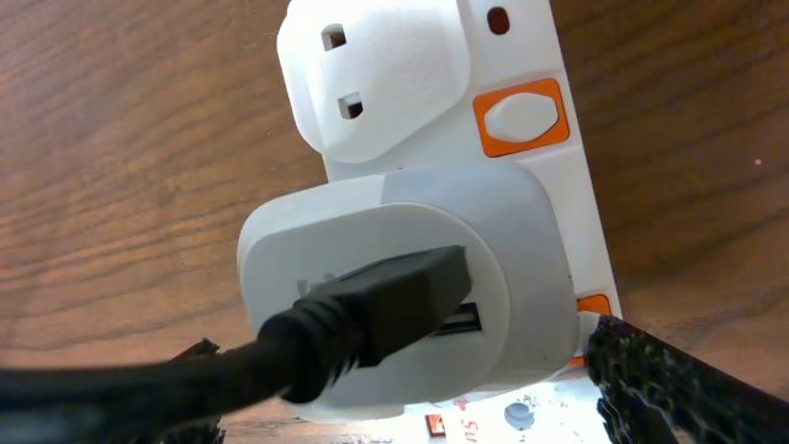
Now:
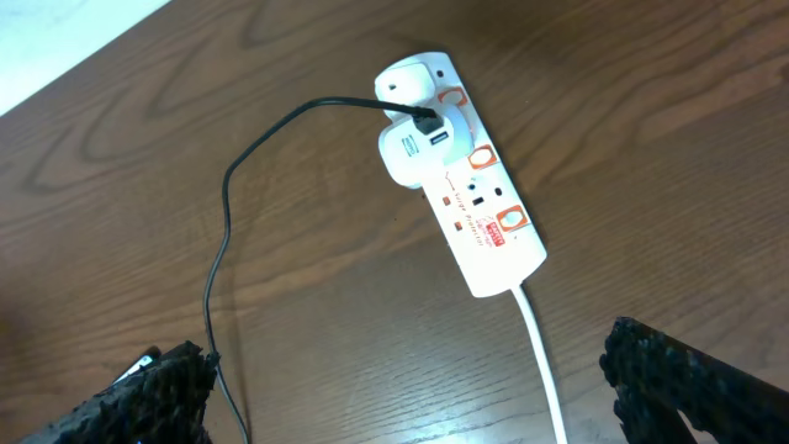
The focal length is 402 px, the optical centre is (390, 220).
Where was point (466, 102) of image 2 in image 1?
[564, 137]
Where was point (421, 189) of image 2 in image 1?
hidden
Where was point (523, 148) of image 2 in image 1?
[691, 295]
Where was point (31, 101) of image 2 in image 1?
out of view
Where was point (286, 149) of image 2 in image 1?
[101, 138]
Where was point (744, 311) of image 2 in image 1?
out of view
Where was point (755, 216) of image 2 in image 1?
out of view
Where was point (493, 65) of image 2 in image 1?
[671, 14]
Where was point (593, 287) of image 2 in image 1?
out of view
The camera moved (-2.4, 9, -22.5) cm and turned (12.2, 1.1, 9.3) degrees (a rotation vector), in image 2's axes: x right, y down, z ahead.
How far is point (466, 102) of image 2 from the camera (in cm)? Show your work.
In image 1: (564, 137)
Lens distortion: small
With the camera's turn undone = (564, 137) rotated by (-12.2, -1.1, -9.3) degrees = (542, 198)
Disparity in y = 198 - 102 = 96 px
Pixels from centre = 198 - 220 = -22 px
Depth = (focal length · move down - pixels from centre · move ahead) / disparity = (402 · 9 - (-22) · (-22.5)) / 96 = (3618 - 495) / 96 = 3123 / 96 = 32.5 cm
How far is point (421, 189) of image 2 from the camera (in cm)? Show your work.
In image 1: hidden, so can't triangulate
Depth ≈ 35.2 cm
